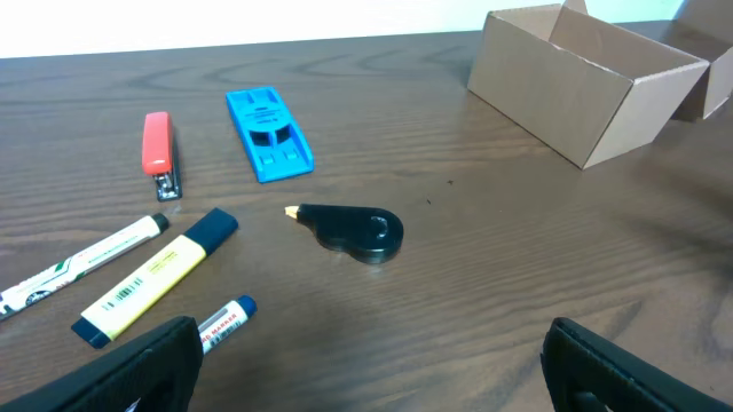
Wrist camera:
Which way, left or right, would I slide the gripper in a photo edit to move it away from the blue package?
right

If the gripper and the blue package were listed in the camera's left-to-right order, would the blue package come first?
yes

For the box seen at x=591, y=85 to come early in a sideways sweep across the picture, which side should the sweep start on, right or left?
right

